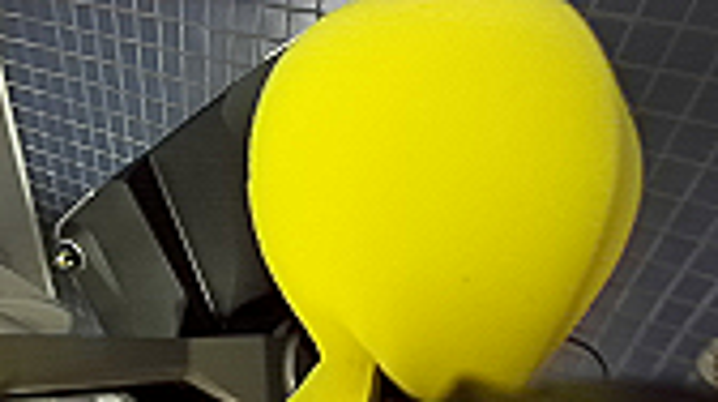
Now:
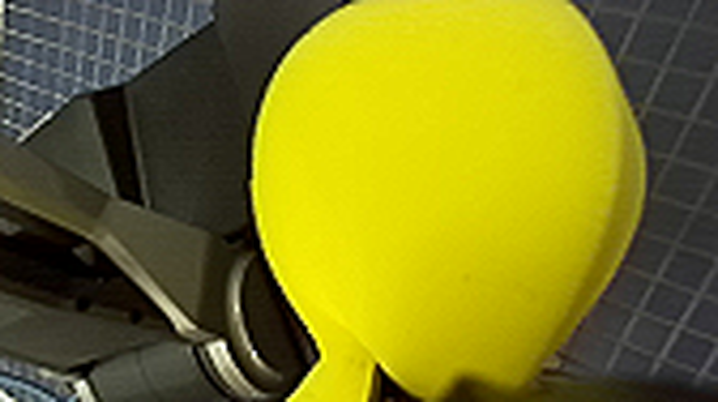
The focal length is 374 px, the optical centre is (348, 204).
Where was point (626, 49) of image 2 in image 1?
[622, 50]
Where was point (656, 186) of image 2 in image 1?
[646, 181]
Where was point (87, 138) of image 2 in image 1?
[130, 215]
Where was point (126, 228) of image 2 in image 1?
[202, 353]
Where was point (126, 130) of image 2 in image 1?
[159, 199]
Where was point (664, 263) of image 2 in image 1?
[650, 245]
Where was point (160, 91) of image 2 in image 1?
[181, 163]
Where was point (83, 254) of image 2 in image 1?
[176, 376]
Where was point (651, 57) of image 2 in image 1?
[647, 60]
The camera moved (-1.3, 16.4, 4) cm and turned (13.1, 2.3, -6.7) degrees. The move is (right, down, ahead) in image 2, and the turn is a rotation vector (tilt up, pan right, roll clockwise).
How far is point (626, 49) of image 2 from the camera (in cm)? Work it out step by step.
In image 1: (622, 50)
Lens distortion: small
Without the rotation = (622, 50) rotated by (-13.1, -2.3, 6.7) degrees = (596, 174)
Disparity in y = 174 - 49 = 125 px
Pixels from centre = 174 - 204 = -30 px
Depth = (focal length × move down - pixels from centre × move ahead) / disparity = (374 × 16.4 - (-30) × 4) / 125 = (6133.6 - (-120)) / 125 = 6253.6 / 125 = 50.0 cm
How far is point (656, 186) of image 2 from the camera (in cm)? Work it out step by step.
In image 1: (646, 181)
Lens distortion: small
Without the rotation = (646, 181) rotated by (-13.1, -2.3, 6.7) degrees = (624, 300)
Disparity in y = 300 - 186 = 114 px
Pixels from centre = 300 - 204 = 96 px
Depth = (focal length × move down - pixels from centre × move ahead) / disparity = (374 × 16.4 - 96 × 4) / 114 = (6133.6 - 384) / 114 = 5749.6 / 114 = 50.4 cm
